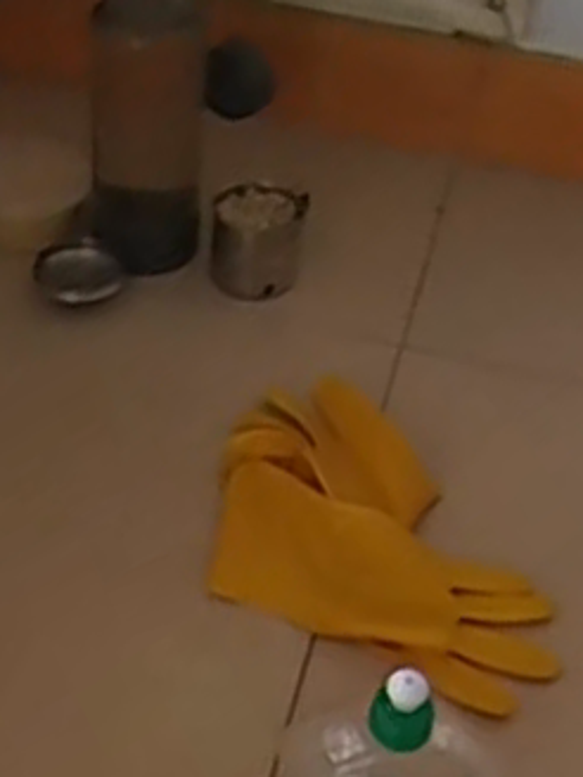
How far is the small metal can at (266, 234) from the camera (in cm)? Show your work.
Endpoints: (257, 182), (257, 300)
Actual size ≈ 11.1 cm
Size in pixels = 300 - 182 = 118 px
Focal length ≈ 1410 px
Depth = focal length * actual size / size in pixels = 1410 * 11.1 / 118 = 132.6 cm
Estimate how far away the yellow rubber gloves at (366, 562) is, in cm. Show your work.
Endpoints: (221, 462), (552, 611)
Actual size ≈ 26.9 cm
Size in pixels = sqrt((552 - 221)^2 + (611 - 462)^2) = 363 px
Depth = focal length * actual size / size in pixels = 1410 * 26.9 / 363 = 104.5 cm
